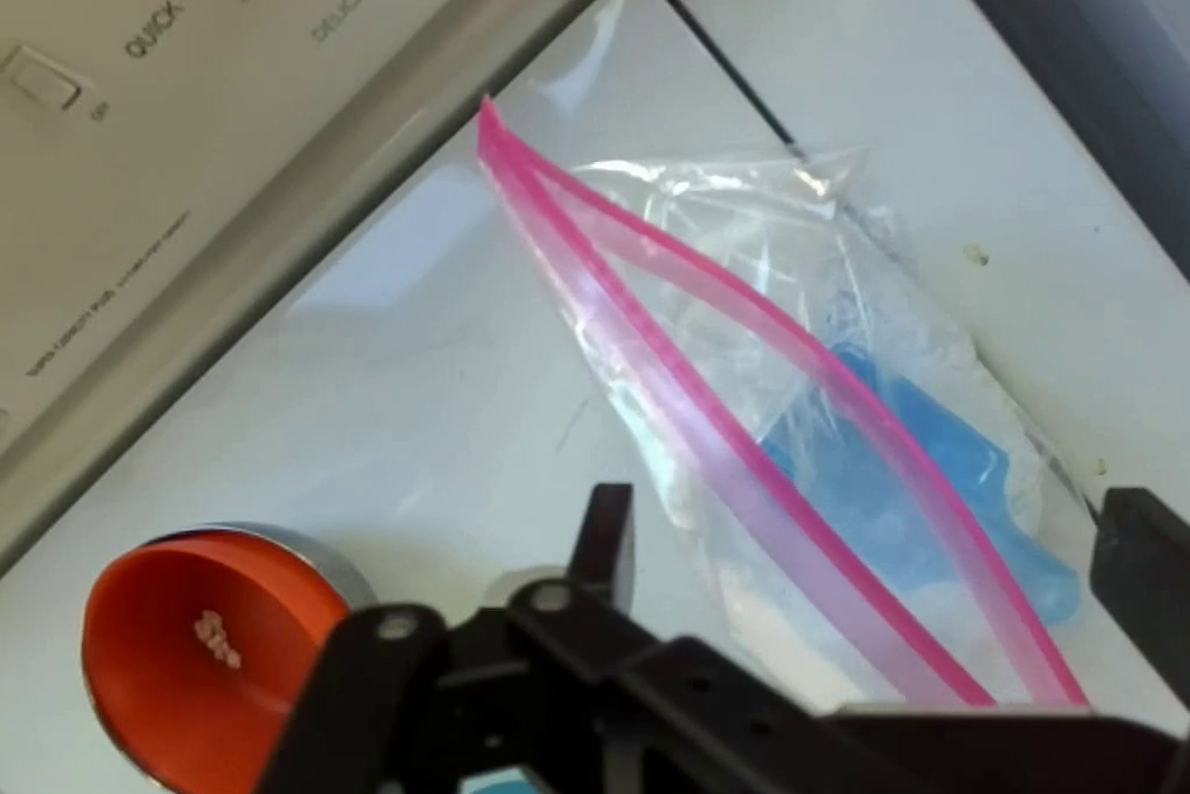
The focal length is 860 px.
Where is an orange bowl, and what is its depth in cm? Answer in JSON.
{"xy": [160, 693], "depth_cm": 37.3}
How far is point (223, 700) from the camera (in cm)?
38.9
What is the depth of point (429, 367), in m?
0.369
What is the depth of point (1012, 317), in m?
0.353
